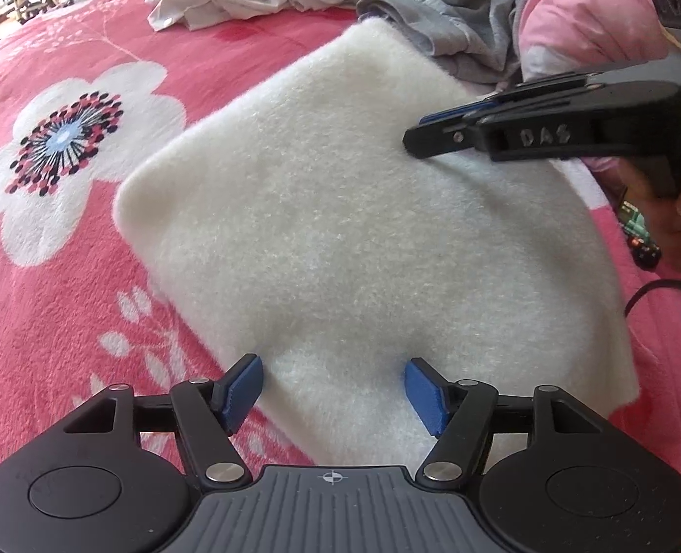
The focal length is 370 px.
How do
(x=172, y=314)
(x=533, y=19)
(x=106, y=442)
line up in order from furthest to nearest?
(x=533, y=19) > (x=172, y=314) > (x=106, y=442)

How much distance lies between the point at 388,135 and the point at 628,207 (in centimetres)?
23.9

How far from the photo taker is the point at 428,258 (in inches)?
5.91

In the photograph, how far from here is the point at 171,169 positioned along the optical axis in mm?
161

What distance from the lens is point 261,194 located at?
0.514 feet

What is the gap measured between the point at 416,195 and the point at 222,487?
13.4 centimetres

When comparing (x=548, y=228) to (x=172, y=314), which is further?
(x=172, y=314)

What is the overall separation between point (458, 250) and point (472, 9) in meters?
0.347

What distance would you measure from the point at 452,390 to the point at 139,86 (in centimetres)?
34.8

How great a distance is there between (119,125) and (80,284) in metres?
0.146

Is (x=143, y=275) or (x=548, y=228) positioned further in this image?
(x=143, y=275)

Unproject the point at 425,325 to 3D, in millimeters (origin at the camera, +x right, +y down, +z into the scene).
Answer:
(34, 20, 146)

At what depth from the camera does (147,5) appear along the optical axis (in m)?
0.356

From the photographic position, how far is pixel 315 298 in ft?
0.485

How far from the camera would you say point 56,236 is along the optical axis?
0.194 m

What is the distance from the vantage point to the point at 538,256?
150 millimetres

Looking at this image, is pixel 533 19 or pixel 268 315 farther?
pixel 533 19

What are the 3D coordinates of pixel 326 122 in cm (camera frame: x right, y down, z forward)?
(-0.7, -7.1, 15.9)

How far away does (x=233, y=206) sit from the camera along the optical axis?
157 mm

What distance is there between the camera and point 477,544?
1.63 inches

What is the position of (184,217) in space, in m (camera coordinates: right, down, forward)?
(-0.073, -0.028, 0.159)

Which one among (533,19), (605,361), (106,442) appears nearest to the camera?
(106,442)

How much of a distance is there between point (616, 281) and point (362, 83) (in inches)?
6.41
